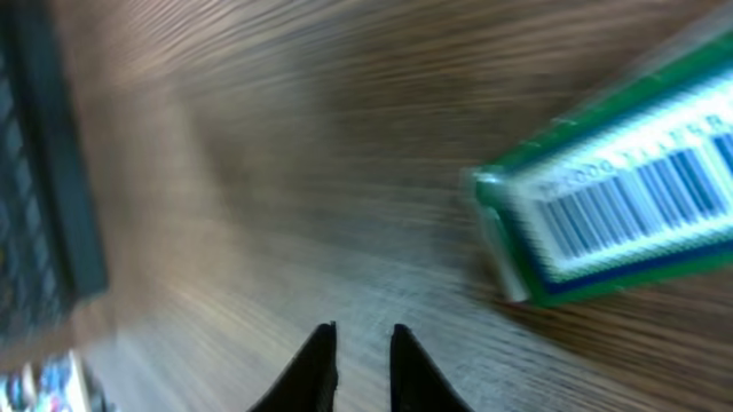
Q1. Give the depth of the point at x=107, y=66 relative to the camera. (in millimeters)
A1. Depth: 271 millimeters.

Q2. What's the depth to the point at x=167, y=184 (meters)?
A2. I'd estimate 0.233 meters.

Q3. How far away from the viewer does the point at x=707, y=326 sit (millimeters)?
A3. Its depth is about 71 millimeters.

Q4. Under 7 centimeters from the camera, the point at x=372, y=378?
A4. nope

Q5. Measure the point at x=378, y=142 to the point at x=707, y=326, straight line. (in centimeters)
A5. Roughly 8.7 centimeters in a straight line.

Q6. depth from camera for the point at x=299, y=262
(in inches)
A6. Close to 6.1 inches.

